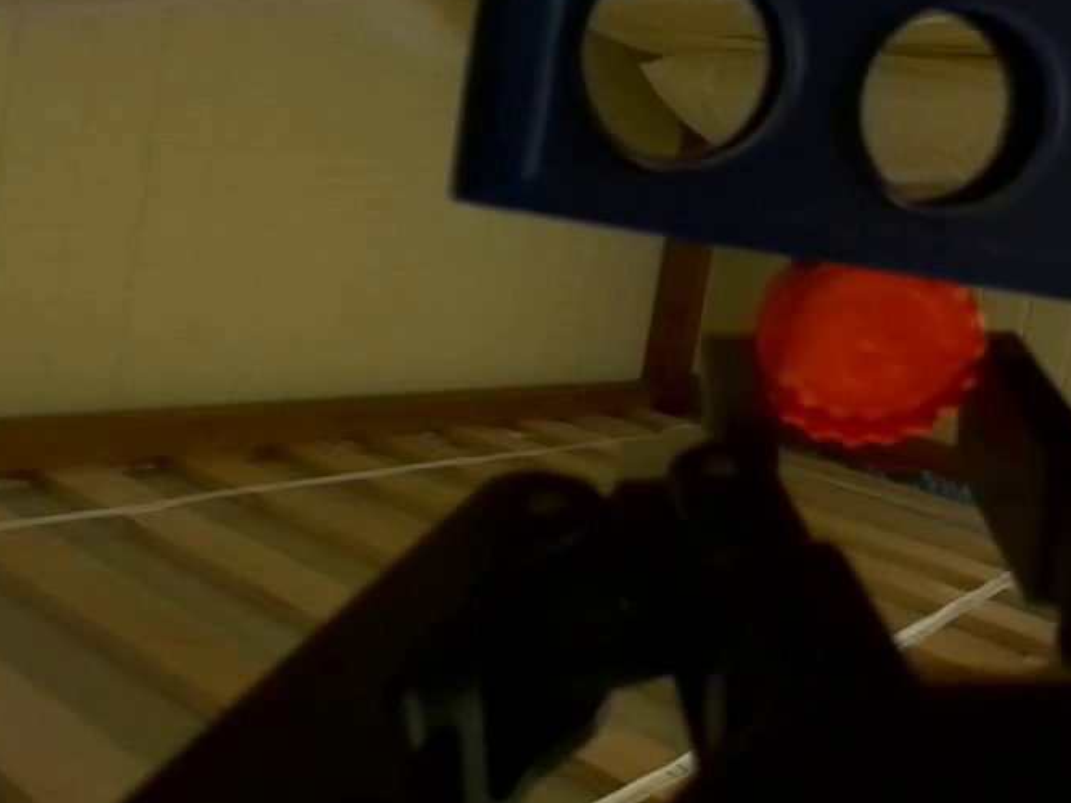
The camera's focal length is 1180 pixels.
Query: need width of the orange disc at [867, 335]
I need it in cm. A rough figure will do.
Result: ~3 cm
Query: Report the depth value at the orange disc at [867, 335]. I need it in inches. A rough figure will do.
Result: ~6 in
